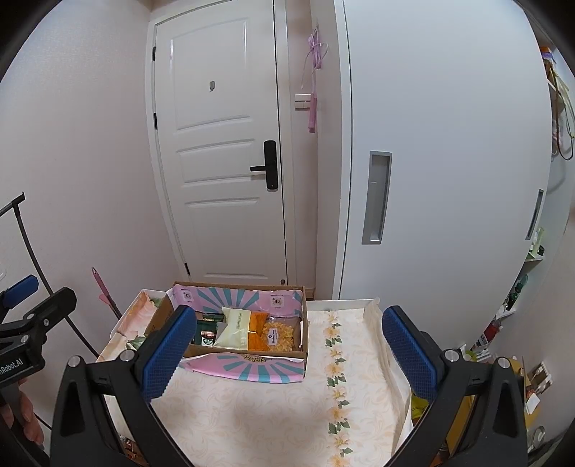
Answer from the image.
1. distance camera the spot at x=339, y=182
In cm, please. Reply in plain English.
The depth of the spot at x=339, y=182 is 41.9cm.
2. Is the gap between the camera and the spot at x=366, y=100 smaller than 20cm?
no
3. the depth at the spot at x=147, y=252, in cm? Reply in plain English.
The spot at x=147, y=252 sits 116.2cm from the camera.
4. Find the depth of the spot at x=354, y=135. In cm, please. Reply in plain English.
The spot at x=354, y=135 is at a depth of 35.3cm.
5. Distance from the spot at x=163, y=200 to the spot at x=237, y=192, in cm? Reply in plain English.
The distance from the spot at x=237, y=192 to the spot at x=163, y=200 is 52.5cm.
6. How far is it from the spot at x=339, y=182 over to the spot at x=366, y=100, in cm? Reply in plain English.
Measured point to point, the spot at x=339, y=182 and the spot at x=366, y=100 are 17.5cm apart.
